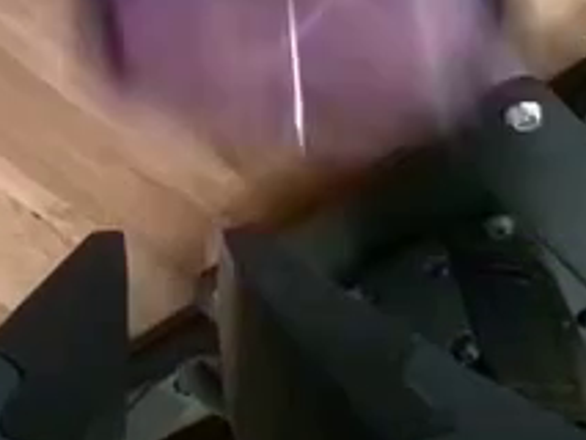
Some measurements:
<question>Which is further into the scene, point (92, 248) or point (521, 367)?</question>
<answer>Point (521, 367).</answer>
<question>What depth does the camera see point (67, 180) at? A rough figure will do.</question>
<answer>~29 cm.</answer>
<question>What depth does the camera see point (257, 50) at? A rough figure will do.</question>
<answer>~26 cm.</answer>
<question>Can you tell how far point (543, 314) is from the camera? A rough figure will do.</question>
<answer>~26 cm.</answer>
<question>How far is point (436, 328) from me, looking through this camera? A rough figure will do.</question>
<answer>~25 cm.</answer>
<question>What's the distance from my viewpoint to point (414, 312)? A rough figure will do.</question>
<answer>~26 cm.</answer>
